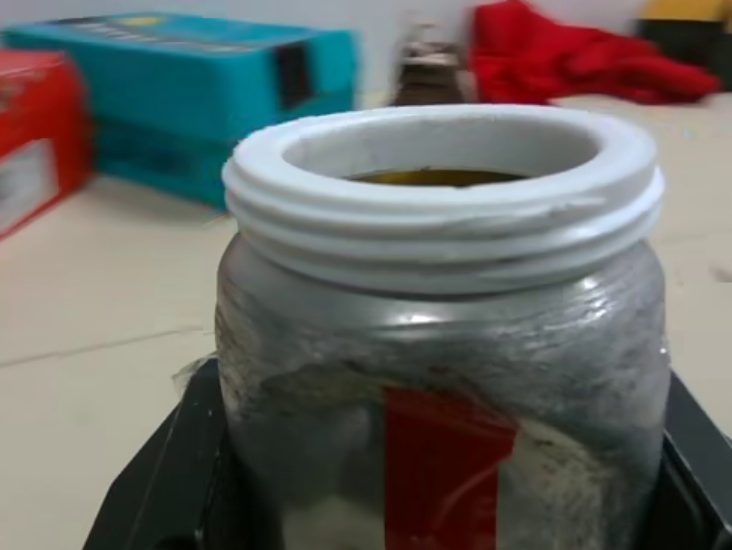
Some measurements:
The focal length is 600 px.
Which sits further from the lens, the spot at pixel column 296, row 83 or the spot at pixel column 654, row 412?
the spot at pixel column 296, row 83
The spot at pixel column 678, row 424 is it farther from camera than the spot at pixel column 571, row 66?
no
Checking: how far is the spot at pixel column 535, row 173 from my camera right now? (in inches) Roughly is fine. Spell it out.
three inches
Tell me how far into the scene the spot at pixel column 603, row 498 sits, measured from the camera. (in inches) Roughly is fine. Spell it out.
two inches
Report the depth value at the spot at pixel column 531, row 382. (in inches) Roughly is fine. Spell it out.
two inches
